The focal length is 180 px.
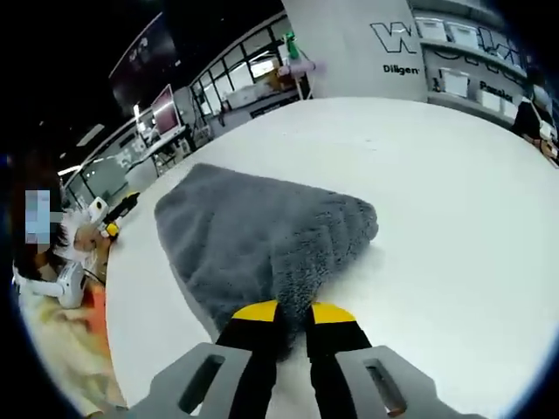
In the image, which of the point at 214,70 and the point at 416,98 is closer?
the point at 416,98

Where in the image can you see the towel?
(262, 235)

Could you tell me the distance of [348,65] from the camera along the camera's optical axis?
1.783 meters

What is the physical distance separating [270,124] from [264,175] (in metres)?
0.434

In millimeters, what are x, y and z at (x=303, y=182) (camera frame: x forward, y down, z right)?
(272, -53, 20)

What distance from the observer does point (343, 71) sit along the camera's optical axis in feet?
6.158

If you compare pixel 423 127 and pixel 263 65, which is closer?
pixel 423 127

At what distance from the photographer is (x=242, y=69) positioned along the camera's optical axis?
3505 mm

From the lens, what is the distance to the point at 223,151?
551mm

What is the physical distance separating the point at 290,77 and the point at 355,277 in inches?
116.59

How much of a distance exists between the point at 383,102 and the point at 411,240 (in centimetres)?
72.5

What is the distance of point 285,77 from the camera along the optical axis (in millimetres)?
2184

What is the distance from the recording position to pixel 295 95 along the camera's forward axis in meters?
2.250

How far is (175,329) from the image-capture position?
0.143 meters

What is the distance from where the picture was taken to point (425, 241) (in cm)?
14.4

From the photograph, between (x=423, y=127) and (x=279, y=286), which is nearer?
(x=279, y=286)

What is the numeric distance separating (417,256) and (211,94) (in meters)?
6.850

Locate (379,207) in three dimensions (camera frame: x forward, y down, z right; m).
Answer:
(0.195, -0.013, 0.103)
